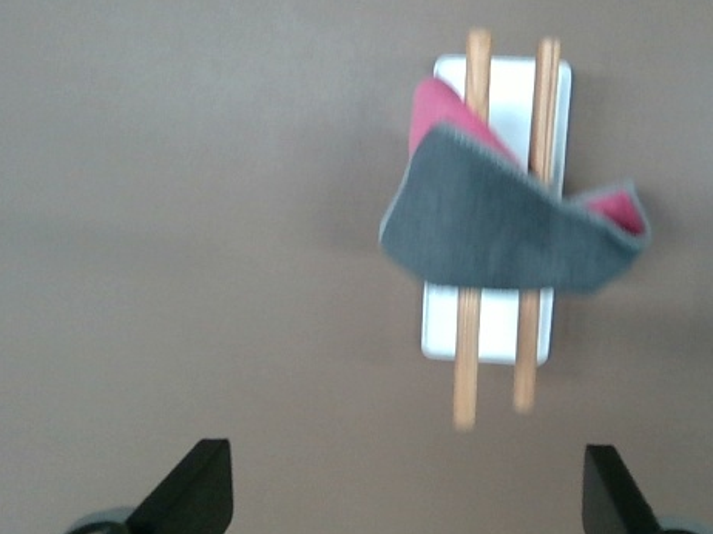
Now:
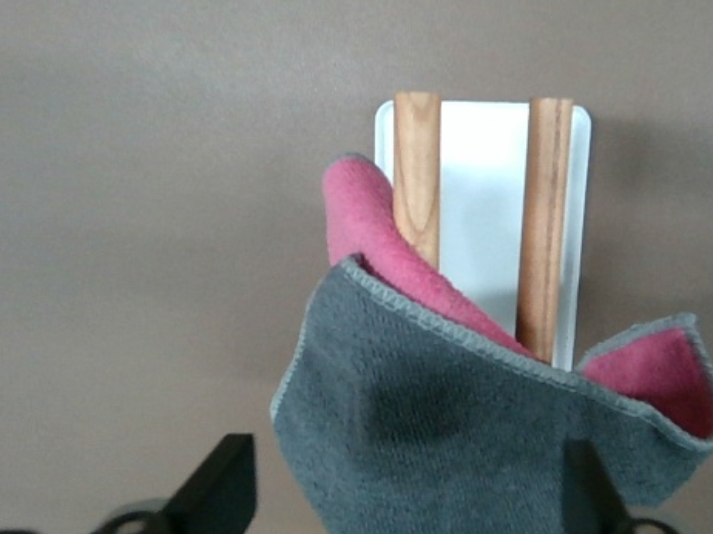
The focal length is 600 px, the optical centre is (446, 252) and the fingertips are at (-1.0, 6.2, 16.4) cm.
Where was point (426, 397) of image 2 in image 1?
[482, 196]
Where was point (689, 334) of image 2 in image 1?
[629, 192]
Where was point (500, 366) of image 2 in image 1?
[521, 185]
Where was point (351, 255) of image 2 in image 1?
[442, 117]
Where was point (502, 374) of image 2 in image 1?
[522, 190]
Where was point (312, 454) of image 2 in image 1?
[411, 241]
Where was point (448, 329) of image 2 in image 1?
[494, 159]
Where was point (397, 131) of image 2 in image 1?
[469, 53]
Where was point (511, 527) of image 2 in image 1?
[526, 272]
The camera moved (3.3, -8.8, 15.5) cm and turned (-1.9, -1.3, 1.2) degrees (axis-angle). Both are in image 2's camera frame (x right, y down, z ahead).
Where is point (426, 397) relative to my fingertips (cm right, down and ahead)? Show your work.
Match in image 1: (482, 196)
Lens distortion: small
Corrected for the turn = (482, 196) rotated by (1.9, 1.3, -1.2) degrees = (494, 175)
Shift in y = 175 - 397 = -222 px
Pixels from centre = 175 - 252 = -77 px
Depth = (focal length · move down - pixels from centre · move ahead) / shift = (600 · (-8.8) - (-77) · 15.5) / (-222) = (-5280 - (-1193.5)) / (-222) = -4086.5 / (-222) = 18.4 cm
Right of the camera = (x - centre x) · depth / focal length = (426 - 446) · 18.4 / 600 = -0.6 cm
Down from the camera = (y - centre y) · depth / focal length = (397 - 252) · 18.4 / 600 = 4.4 cm
From the fingertips = (right, down, depth) - fingertips = (-0.6, 4.4, 18.4) - (-1.0, 6.2, 16.4) = (0.4, -1.8, 2.0) cm
Between the fingers? no
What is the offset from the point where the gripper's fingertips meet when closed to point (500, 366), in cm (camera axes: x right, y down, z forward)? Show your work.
Match in image 1: (521, 185)
Lens distortion: small
Corrected for the turn = (521, 185) rotated by (1.9, 1.3, -1.2) degrees = (534, 163)
Shift in y = 163 - 366 = -203 px
Pixels from centre = 163 - 252 = -89 px
Depth = (focal length · move down - pixels from centre · move ahead) / shift = (600 · (-8.8) - (-89) · 15.5) / (-203) = (-5280 - (-1379.5)) / (-203) = -3900.5 / (-203) = 19.2 cm
Right of the camera = (x - centre x) · depth / focal length = (500 - 446) · 19.2 / 600 = 1.7 cm
Down from the camera = (y - centre y) · depth / focal length = (366 - 252) · 19.2 / 600 = 3.6 cm
From the fingertips = (right, down, depth) - fingertips = (1.7, 3.6, 19.2) - (-1.0, 6.2, 16.4) = (2.7, -2.6, 2.8) cm
Between the fingers? no
